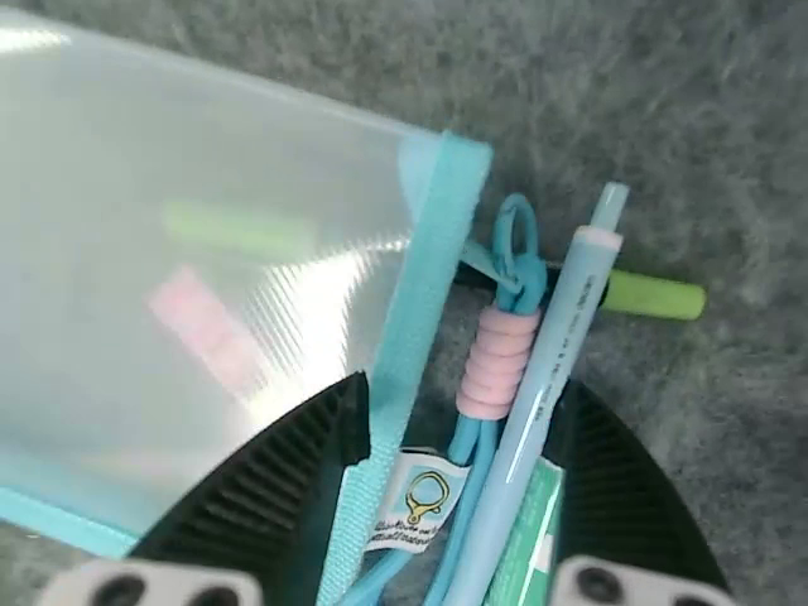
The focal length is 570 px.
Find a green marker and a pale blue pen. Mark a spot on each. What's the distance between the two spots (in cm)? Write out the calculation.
Green marker: at (649, 298), depth ≈ 15.0 cm
Pale blue pen: at (557, 342), depth ≈ 14.4 cm
Offset in the image plane ≈ 2.8 cm
Depth offset = 15.0 - 14.4 = 0.6 cm
Total distance = √(offset in the image plane² + depth offset²) = √(2.8² + 0.6²) = 2.9 cm
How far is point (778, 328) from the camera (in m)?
0.156
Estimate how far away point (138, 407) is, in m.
0.174
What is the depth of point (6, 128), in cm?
16.1
